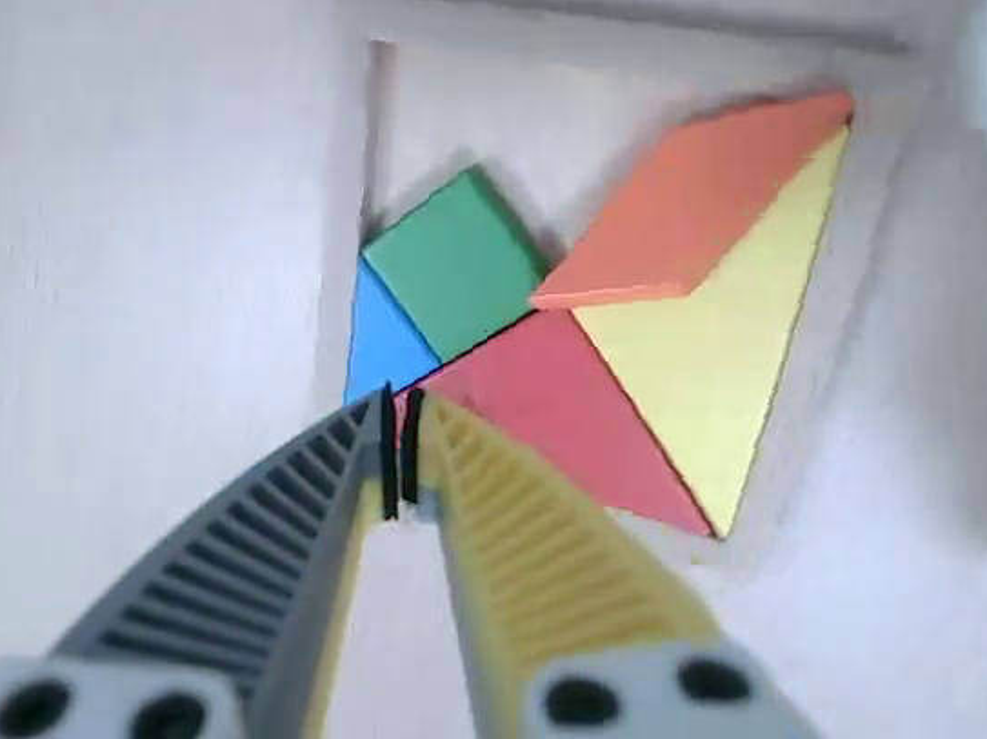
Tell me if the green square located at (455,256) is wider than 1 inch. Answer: yep
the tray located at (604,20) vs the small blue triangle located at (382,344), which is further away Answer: the small blue triangle
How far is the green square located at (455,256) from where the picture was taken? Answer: 0.198 metres
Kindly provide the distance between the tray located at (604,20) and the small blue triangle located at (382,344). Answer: 0.094 metres
